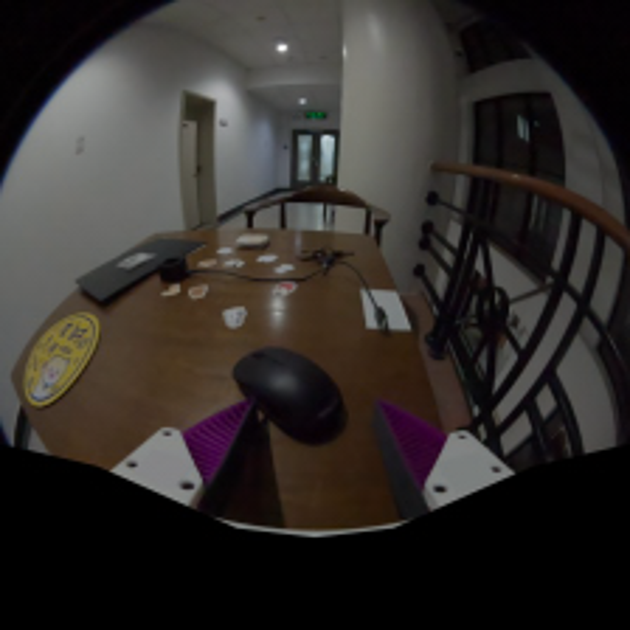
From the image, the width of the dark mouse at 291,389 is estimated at 2.3 in.
